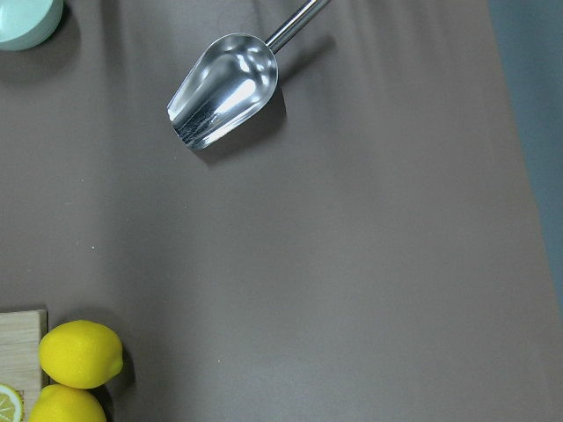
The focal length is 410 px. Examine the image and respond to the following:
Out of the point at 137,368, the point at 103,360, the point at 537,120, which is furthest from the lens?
the point at 537,120

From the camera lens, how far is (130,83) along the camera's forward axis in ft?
1.661

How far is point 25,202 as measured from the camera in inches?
19.21

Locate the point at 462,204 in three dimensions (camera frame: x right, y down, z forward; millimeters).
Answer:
(210, -6, 476)

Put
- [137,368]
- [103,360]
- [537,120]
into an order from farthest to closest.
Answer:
1. [537,120]
2. [137,368]
3. [103,360]

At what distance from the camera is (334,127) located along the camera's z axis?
0.493 meters

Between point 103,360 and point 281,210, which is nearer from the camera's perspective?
point 103,360

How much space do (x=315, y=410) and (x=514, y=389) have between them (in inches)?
8.67

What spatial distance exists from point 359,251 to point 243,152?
0.181 metres

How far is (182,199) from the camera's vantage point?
48.4 centimetres

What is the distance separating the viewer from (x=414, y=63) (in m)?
0.502

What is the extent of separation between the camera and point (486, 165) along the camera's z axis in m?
0.482

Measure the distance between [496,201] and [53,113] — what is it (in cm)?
54.6

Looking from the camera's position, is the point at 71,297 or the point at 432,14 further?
the point at 432,14

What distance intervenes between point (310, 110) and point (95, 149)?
0.266 metres

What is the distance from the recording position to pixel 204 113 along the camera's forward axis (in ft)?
1.551

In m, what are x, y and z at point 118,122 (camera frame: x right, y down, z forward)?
(-0.202, -0.107, 0.499)

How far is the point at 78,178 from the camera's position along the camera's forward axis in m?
0.491

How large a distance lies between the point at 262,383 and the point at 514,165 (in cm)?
38.6

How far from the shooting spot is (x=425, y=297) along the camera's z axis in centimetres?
46.2

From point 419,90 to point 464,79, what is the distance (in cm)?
5.7

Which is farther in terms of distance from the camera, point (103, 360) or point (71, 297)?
point (71, 297)

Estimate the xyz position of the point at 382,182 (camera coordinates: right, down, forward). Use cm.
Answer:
(11.8, -3.2, 48.2)
